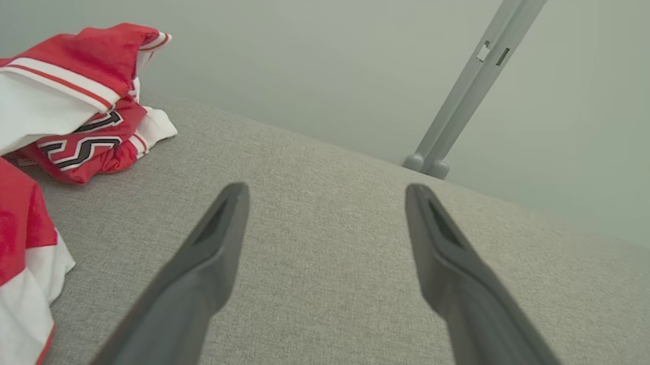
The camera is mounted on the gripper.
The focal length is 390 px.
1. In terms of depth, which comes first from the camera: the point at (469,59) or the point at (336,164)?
the point at (336,164)
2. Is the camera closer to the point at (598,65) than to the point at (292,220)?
no
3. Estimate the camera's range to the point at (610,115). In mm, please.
roughly 751 millimeters
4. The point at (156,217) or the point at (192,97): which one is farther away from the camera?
the point at (192,97)
